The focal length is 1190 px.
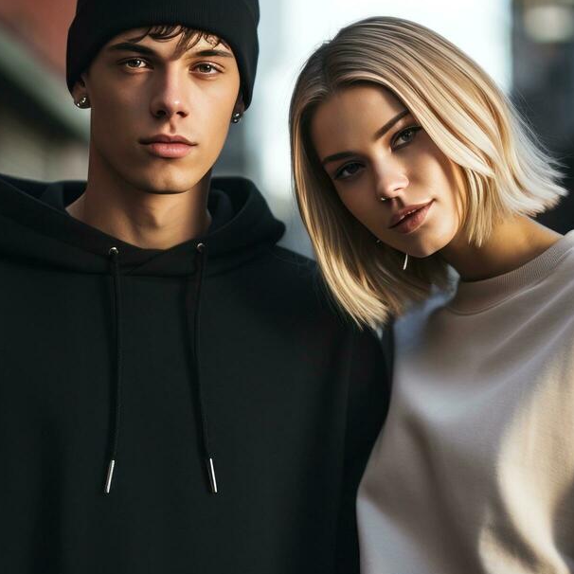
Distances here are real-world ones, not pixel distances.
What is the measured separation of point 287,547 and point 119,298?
0.62m

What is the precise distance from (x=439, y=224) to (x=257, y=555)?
0.76 metres

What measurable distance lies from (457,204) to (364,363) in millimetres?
415

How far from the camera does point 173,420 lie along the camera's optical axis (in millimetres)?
2403

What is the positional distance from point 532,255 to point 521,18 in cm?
3848

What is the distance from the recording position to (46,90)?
11365 mm

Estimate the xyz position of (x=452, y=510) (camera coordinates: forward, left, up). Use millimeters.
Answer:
(2245, -315, -425)

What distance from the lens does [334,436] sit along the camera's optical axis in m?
2.47

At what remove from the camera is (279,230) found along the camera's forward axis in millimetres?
2737

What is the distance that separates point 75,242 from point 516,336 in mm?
935

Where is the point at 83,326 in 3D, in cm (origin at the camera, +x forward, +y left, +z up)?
(245, 42, -8)

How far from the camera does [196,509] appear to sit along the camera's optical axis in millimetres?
2342

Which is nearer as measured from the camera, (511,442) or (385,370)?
(511,442)

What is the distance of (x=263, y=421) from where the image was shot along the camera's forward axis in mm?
2450

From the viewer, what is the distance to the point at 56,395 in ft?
7.77

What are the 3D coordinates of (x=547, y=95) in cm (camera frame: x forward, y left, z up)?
(3382, -739, 542)

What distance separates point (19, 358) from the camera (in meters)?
2.39

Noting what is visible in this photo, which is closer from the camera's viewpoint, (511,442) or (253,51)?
(511,442)

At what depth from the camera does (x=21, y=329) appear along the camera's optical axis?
2.41 m

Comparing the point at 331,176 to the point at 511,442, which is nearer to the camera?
the point at 511,442

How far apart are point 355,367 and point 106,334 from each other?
55 centimetres
